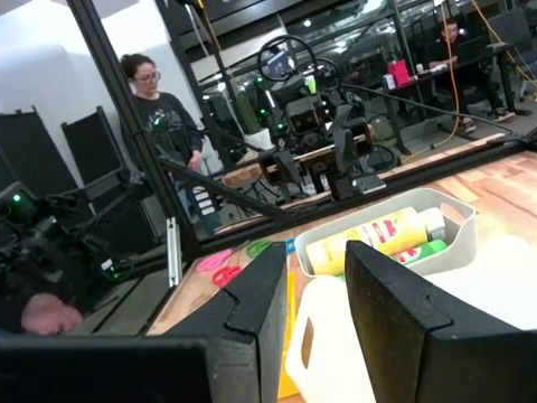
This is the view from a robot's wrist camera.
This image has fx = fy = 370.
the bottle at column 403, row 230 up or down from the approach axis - Down.
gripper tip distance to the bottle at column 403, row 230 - 32.4 centimetres.
